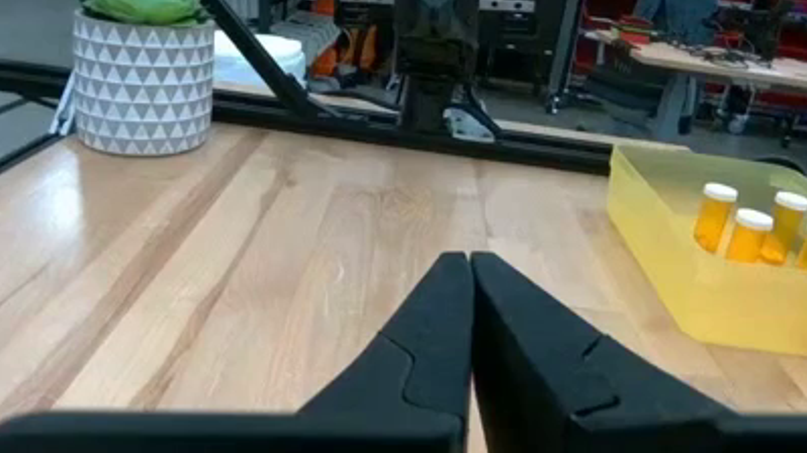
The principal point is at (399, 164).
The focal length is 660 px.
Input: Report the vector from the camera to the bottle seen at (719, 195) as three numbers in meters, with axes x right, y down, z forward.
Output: (0.273, 0.025, 0.562)
